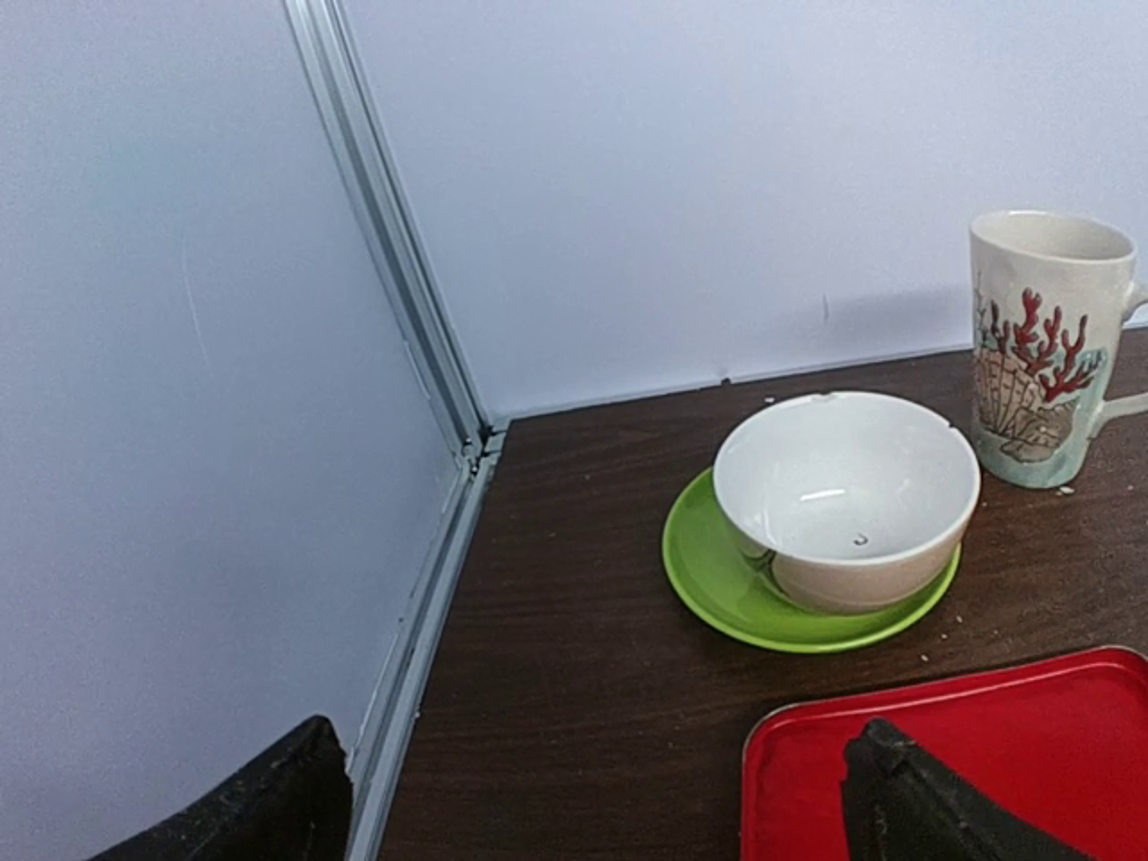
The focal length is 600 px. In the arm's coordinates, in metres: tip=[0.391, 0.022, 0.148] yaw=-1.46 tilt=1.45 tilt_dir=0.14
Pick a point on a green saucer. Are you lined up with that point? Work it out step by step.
Green saucer: at (718, 574)
Going straight down, the gripper lands: below the picture
Gap right in the picture ≈ 0.033 m
Gap up in the picture ≈ 0.159 m
Picture right, in the arm's axes = (cos(yaw), sin(yaw)) = (cos(-1.46), sin(-1.46)) = (0.111, -0.994)
Picture up, in the arm's axes = (-sin(yaw), cos(yaw)) = (0.994, 0.111)
Move = gap right * picture right + gap up * picture up = 0.033 * (0.111, -0.994) + 0.159 * (0.994, 0.111) = (0.162, -0.015) m
Goal = tip + move = (0.391, 0.022) + (0.162, -0.015) = (0.553, 0.007) m
Distance to move = sqrt(0.162^2 + (-0.015)^2) = 0.163 m
Lined up (within 0.02 m)? 0.163 >= 0.02, so no
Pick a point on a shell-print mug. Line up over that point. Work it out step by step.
Shell-print mug: at (1041, 350)
Going straight down, the gripper lands: below the picture
Gap right in the picture ≈ 0.212 m
Gap up in the picture ≈ 0.174 m
Picture right, in the arm's axes = (cos(yaw), sin(yaw)) = (cos(-1.46), sin(-1.46)) = (0.111, -0.994)
Picture up, in the arm's axes = (-sin(yaw), cos(yaw)) = (0.994, 0.111)
Move = gap right * picture right + gap up * picture up = 0.212 * (0.111, -0.994) + 0.174 * (0.994, 0.111) = (0.196, -0.191) m
Goal = tip + move = (0.391, 0.022) + (0.196, -0.191) = (0.587, -0.169) m
Distance to move = sqrt(0.196^2 + (-0.191)^2) = 0.274 m
Lined up before the move (within 0.02 m)? 0.274 >= 0.02, so no
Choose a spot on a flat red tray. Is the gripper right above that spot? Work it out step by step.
Flat red tray: at (1005, 736)
Going straight down, the gripper lands: below the picture
Gap right in the picture ≈ 0.135 m
Gap up in the picture ≈ 0.043 m
Picture right, in the arm's axes = (cos(yaw), sin(yaw)) = (cos(-1.46), sin(-1.46)) = (0.111, -0.994)
Picture up, in the arm's axes = (-sin(yaw), cos(yaw)) = (0.994, 0.111)
Move = gap right * picture right + gap up * picture up = 0.135 * (0.111, -0.994) + 0.043 * (0.994, 0.111) = (0.058, -0.129) m
Goal = tip + move = (0.391, 0.022) + (0.058, -0.129) = (0.449, -0.107) m
Distance to move = sqrt(0.058^2 + (-0.129)^2) = 0.141 m
Lined up (within 0.02 m)? 0.141 >= 0.02, so no
